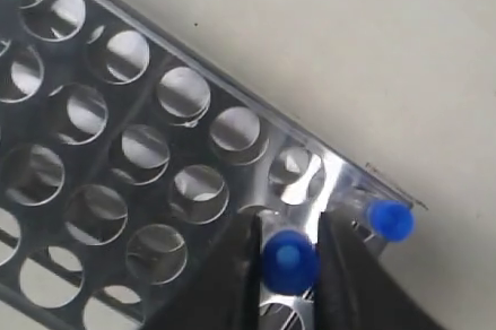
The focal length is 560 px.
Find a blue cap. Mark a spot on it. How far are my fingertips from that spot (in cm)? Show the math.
Where the fingertips would meet: pixel (289, 253), depth ≈ 12.0 cm
Blue cap: pixel (289, 258), depth ≈ 11.5 cm
Forward = object depth - fingertip depth = 11.5 - 12.0 = -0.5 cm
Right of the fingertips ≈ 0.0 cm
Down from the fingertips ≈ 0.0 cm
Straight-line distance = sqrt(forward^2 + right^2 + down^2) = sqrt((-0.5)^2 + 0.0^2 + 0.0^2) = 0.5 cm
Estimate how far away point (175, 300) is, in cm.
8.1
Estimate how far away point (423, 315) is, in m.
0.080
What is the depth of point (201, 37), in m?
0.288
